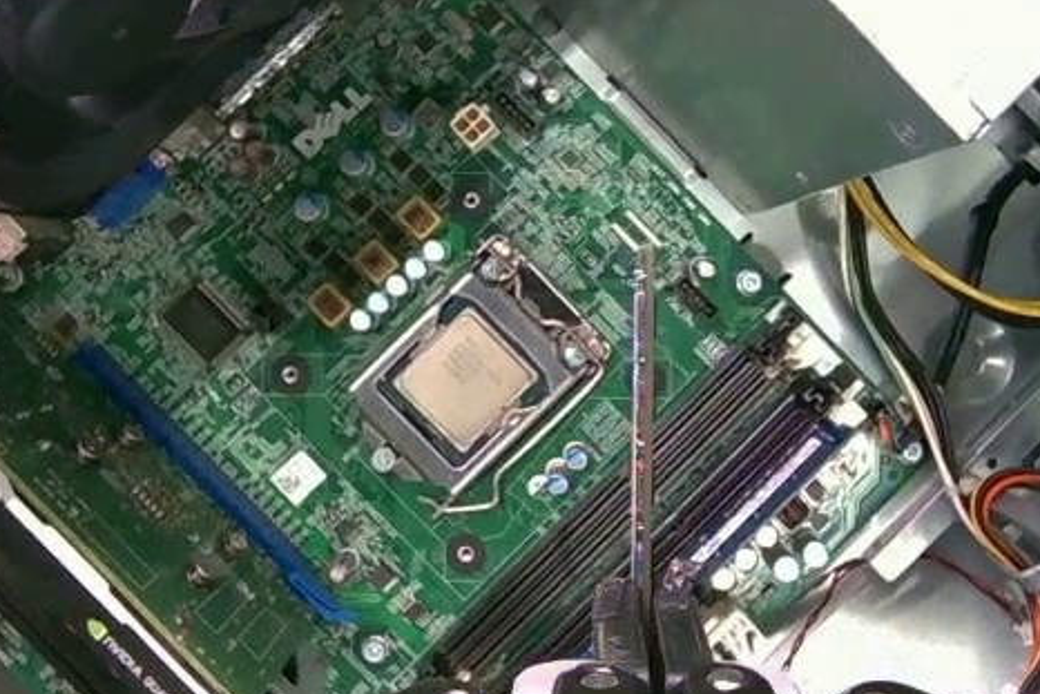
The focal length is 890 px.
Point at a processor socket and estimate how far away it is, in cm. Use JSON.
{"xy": [501, 355], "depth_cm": 26.2}
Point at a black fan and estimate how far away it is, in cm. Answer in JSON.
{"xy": [106, 3], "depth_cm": 16.0}
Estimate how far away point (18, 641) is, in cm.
25.9
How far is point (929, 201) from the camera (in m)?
0.29
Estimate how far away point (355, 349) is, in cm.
26.6
